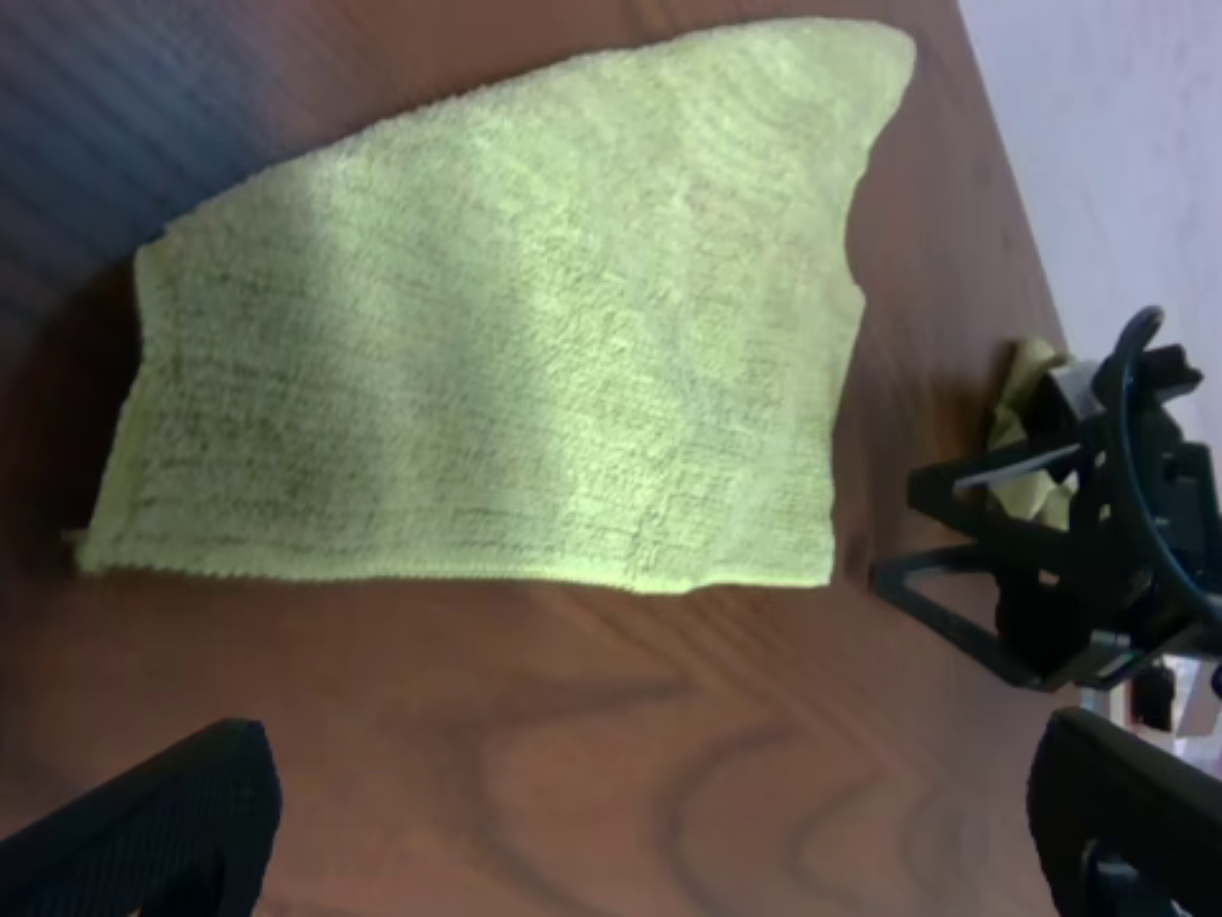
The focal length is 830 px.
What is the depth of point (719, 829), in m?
0.28
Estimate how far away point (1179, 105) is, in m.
0.67
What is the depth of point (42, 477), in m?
0.13
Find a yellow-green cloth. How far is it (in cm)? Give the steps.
Pixel: (497, 322)
Edge pixels: (488, 577), (503, 86)
Size in pixels = √((503 − 488)² + (577 − 86)²) = 491 px
Real size ≈ 11.3 cm
Distance = focal length × real size / size in pixels = 830 × 11.3 / 491 = 19.1 cm
